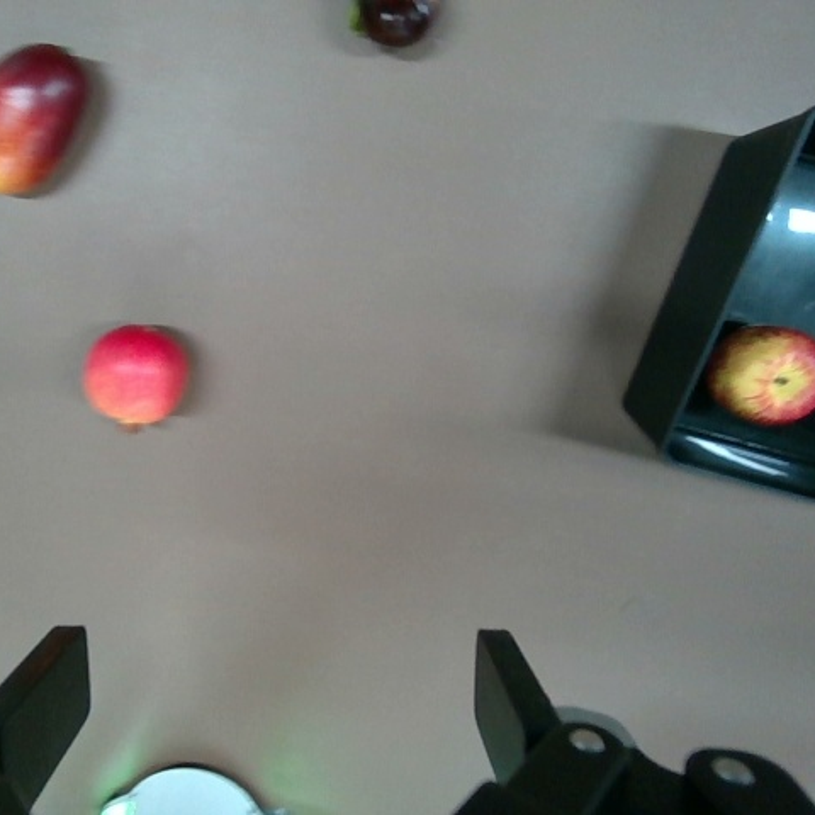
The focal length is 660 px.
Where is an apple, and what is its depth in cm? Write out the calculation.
Pixel: (771, 376)
Edges: (755, 421), (786, 328)
Size in pixels = sqrt((786 - 755)**2 + (421 - 328)**2) = 98 px
True size ~ 7.0 cm
Depth = focal length * true size / size in pixels = 660 * 7.0 / 98 = 47.1 cm
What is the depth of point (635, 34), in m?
0.468
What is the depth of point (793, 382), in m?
0.470
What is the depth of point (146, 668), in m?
0.657
